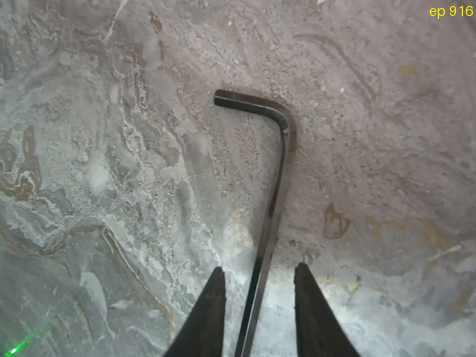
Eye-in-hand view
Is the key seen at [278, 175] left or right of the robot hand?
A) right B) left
A) right

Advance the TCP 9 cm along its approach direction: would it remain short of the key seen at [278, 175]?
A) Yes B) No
B) No

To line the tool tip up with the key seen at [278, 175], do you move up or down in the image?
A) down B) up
B) up

